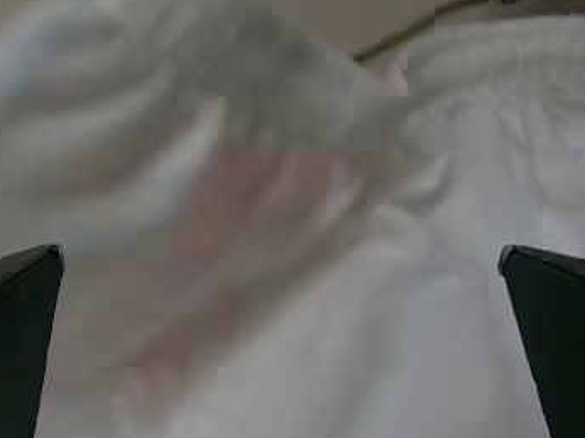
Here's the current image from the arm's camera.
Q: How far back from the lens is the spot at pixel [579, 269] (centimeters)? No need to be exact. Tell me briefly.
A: It's about 9 cm away.
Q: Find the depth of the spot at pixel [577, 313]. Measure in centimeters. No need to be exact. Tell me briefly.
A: Somewhere near 9 cm.
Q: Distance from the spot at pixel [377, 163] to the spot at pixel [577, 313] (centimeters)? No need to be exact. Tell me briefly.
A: Roughly 21 cm in a straight line.
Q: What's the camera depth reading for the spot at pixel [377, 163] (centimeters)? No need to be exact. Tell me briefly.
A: About 30 cm.
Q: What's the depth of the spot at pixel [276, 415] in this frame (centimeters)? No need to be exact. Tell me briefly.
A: Roughly 23 cm.
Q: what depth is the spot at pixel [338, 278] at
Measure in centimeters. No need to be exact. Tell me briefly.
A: It's 27 cm away.
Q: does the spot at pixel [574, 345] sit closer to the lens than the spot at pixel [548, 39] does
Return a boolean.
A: True
